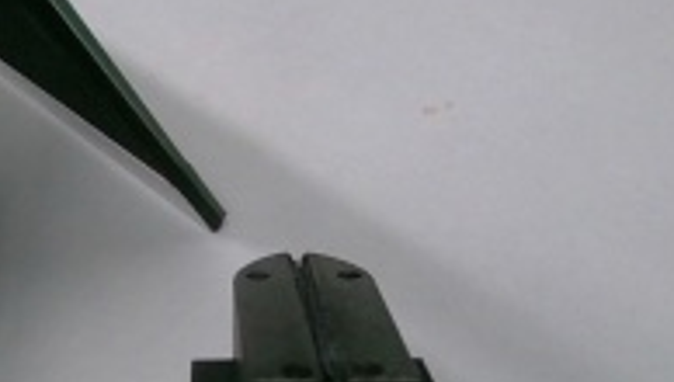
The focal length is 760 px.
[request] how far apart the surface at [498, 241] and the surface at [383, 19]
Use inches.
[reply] I'd say 3.1 in.
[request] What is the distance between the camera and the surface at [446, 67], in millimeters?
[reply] 215 mm.
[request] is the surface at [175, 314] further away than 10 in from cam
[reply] no
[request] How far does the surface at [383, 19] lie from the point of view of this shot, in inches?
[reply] It's about 8.9 in away.
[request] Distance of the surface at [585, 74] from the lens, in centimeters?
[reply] The depth is 21.3 cm.
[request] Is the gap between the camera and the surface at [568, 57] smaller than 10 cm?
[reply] no
